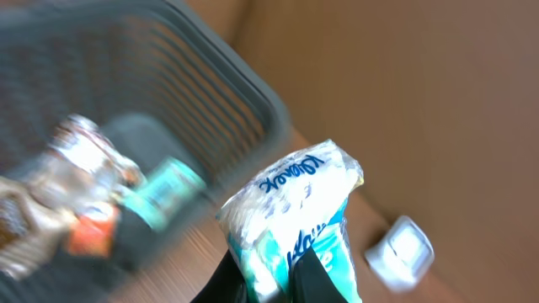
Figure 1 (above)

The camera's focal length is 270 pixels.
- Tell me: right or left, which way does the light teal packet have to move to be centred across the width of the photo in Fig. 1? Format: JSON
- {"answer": "right"}
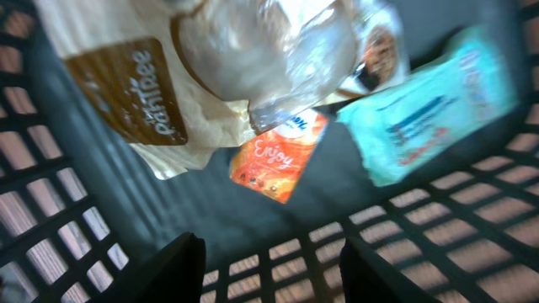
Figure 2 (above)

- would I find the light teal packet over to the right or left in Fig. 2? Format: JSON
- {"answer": "right"}
